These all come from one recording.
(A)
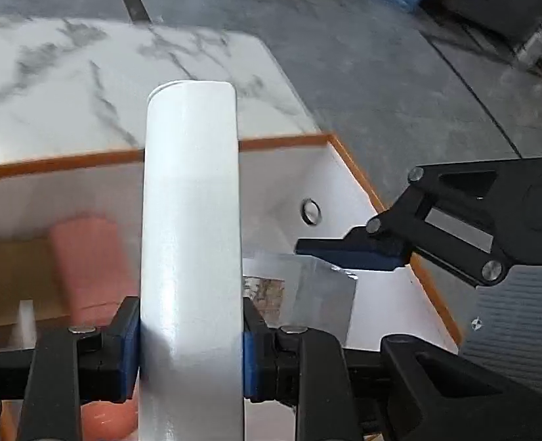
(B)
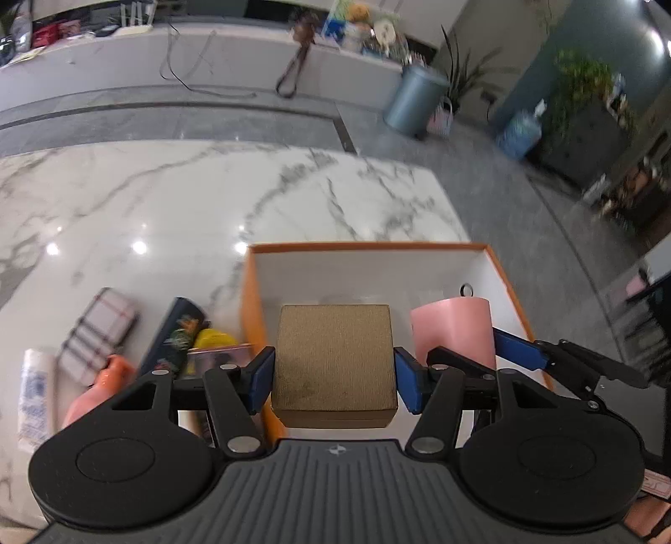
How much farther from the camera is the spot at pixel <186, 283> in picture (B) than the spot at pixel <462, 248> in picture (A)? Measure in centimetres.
17.5 cm
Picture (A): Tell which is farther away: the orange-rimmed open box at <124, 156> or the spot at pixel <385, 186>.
the spot at pixel <385, 186>
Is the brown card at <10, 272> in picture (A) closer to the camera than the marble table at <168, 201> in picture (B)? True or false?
true
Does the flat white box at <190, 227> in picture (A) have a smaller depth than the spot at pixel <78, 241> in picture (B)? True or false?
true
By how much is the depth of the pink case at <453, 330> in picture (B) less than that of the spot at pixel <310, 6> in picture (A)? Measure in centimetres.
168.3 cm
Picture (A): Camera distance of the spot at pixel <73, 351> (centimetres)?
9.1 cm
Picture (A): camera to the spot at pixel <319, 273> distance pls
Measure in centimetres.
21.4 cm
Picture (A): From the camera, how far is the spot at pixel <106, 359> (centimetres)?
10.3 cm
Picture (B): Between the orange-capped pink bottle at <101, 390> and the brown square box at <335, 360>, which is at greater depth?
the orange-capped pink bottle
